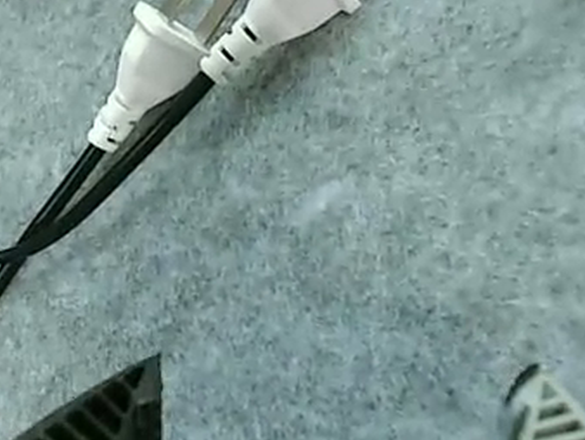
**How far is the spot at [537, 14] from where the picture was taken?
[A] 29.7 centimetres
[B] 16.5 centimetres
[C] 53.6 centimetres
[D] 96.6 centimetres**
B

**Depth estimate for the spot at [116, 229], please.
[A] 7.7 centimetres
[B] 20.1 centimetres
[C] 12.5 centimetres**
B

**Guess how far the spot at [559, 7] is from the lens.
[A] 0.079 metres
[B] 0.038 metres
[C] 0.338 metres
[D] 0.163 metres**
D

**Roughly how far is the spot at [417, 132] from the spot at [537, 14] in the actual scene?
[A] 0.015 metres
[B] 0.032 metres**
B

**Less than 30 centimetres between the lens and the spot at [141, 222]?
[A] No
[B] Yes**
B

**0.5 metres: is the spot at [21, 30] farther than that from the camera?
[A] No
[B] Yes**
A

